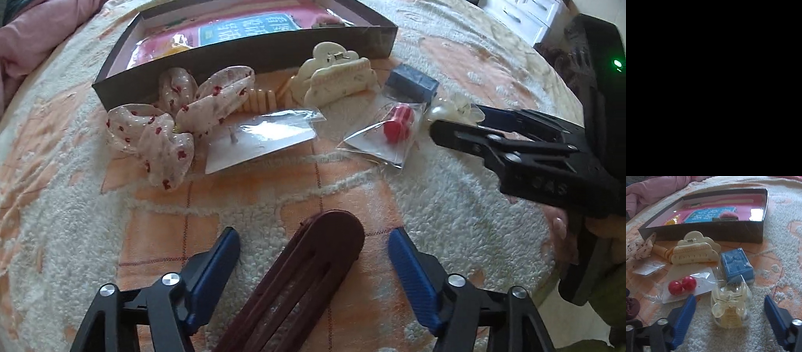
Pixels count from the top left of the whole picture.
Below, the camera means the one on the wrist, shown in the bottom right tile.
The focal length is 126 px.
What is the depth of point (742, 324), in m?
0.101
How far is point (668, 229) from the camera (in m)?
0.220
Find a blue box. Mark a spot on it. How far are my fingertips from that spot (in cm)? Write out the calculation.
Where the fingertips would meet: at (730, 300), depth ≈ 12.9 cm
Blue box: at (737, 264), depth ≈ 13.9 cm
Forward = object depth - fingertip depth = 13.9 - 12.9 = 1.0 cm
Right of the fingertips ≈ 0.7 cm
Down from the fingertips ≈ -3.8 cm
Distance = √(forward² + right² + down²) = √(1.0² + 0.7² + (-3.8)²) = 4.0 cm
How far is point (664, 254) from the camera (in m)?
0.195
